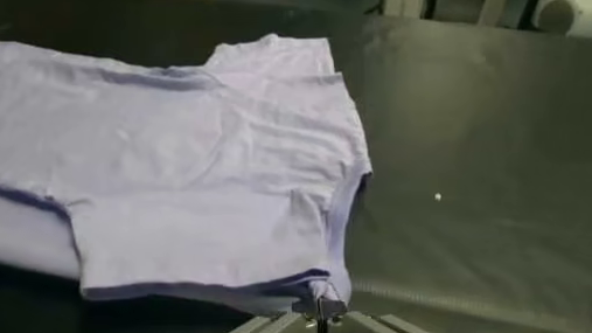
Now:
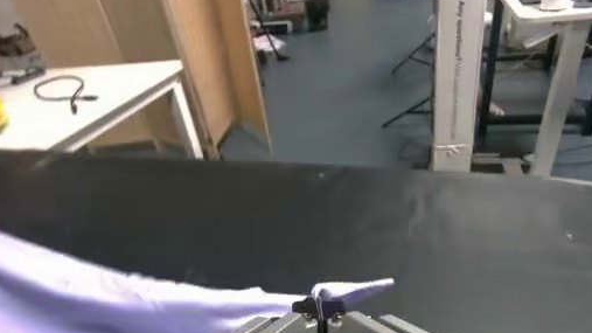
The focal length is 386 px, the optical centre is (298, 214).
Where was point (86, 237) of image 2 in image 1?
[69, 45]
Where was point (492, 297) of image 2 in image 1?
[425, 89]
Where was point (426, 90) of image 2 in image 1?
[373, 3]
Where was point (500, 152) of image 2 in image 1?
hidden
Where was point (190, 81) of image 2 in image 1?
out of view
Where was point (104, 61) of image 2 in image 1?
out of view
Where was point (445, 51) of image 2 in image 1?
out of view
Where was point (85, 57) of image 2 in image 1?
out of view
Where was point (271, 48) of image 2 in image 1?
out of view
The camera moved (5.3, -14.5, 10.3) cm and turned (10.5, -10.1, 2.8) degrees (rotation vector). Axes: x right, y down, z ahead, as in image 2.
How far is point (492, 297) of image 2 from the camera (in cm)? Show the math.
In image 1: (425, 89)
Lens distortion: small
With the camera's turn undone = (425, 89) rotated by (-10.5, 10.1, -2.8) degrees = (493, 150)
Parallax in y = 150 - 297 = -147 px
Pixels from centre = 150 - 214 = -64 px
Depth = (focal length * move down - pixels from centre * move ahead) / parallax = (386 * (-14.5) - (-64) * 10.3) / (-147) = (-5597 - (-659.2)) / (-147) = -4937.8 / (-147) = 33.6 cm
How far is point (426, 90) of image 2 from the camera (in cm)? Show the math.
In image 1: (373, 3)
Lens distortion: small
With the camera's turn undone = (373, 3) rotated by (-10.5, 10.1, -2.8) degrees = (429, 75)
Parallax in y = 75 - 90 = -15 px
Pixels from centre = 75 - 214 = -139 px
Depth = (focal length * move down - pixels from centre * move ahead) / parallax = (386 * (-14.5) - (-139) * 10.3) / (-15) = (-5597 - (-1431.7)) / (-15) = -4165.3 / (-15) = 277.7 cm
